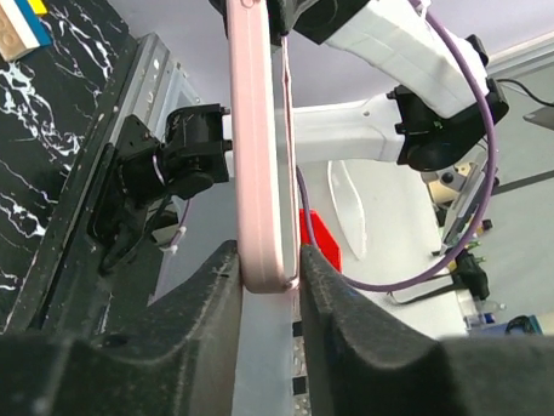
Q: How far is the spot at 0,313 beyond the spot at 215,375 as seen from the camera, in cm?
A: Roughly 30.3 cm farther from the camera.
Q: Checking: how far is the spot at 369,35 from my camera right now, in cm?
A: Somewhere near 37.3 cm.
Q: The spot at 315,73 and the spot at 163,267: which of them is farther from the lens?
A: Probably the spot at 315,73.
